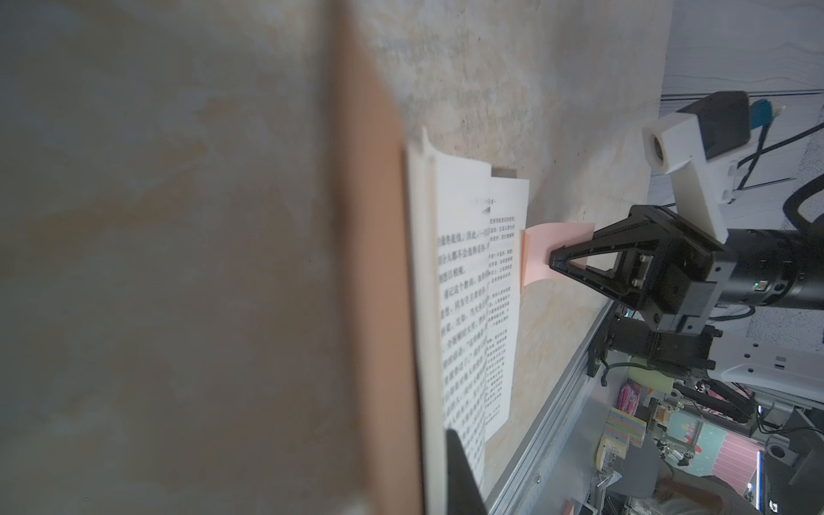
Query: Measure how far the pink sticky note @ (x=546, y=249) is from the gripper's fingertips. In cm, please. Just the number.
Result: 18.8
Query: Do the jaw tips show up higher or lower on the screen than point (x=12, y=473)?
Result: higher
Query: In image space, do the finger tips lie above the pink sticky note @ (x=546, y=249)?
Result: no
